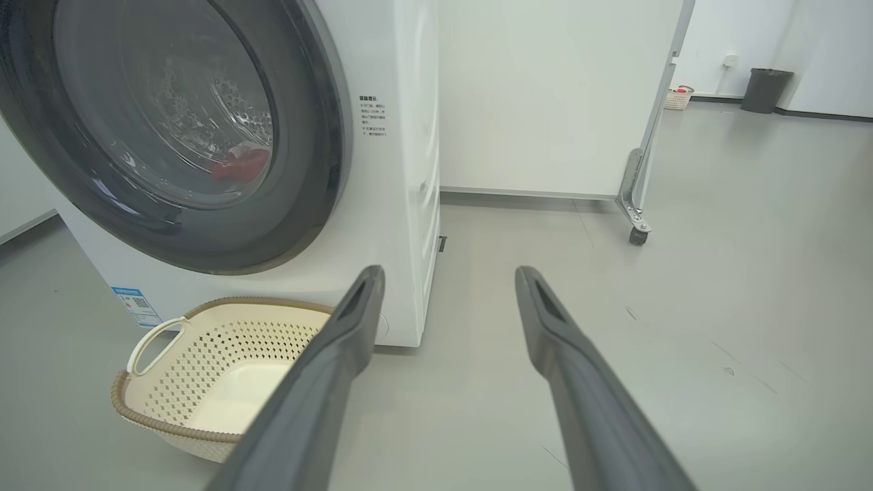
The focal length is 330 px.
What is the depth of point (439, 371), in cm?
62.8
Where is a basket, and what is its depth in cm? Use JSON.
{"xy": [195, 396], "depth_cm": 54.6}
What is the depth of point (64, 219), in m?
0.516
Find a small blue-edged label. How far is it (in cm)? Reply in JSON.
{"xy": [138, 305], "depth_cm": 62.8}
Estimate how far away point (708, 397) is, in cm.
55.7
